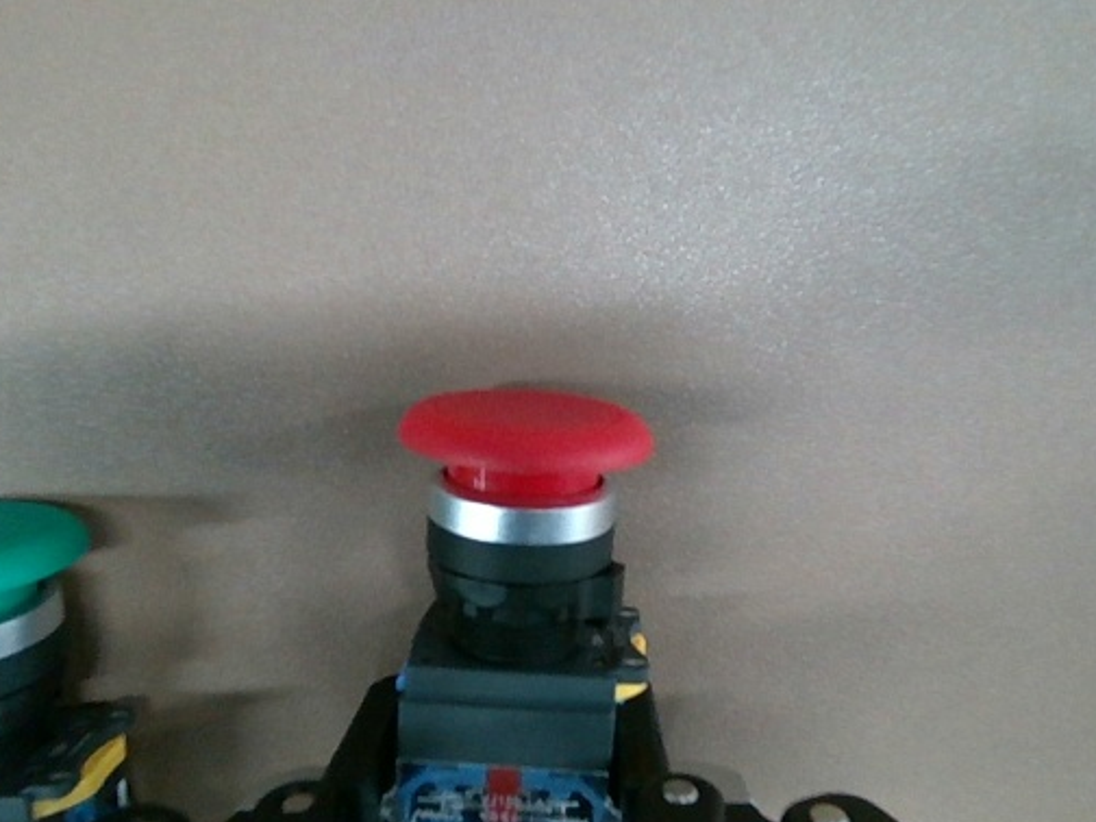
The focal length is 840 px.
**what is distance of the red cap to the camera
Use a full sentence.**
The red cap is at a depth of 5 inches.

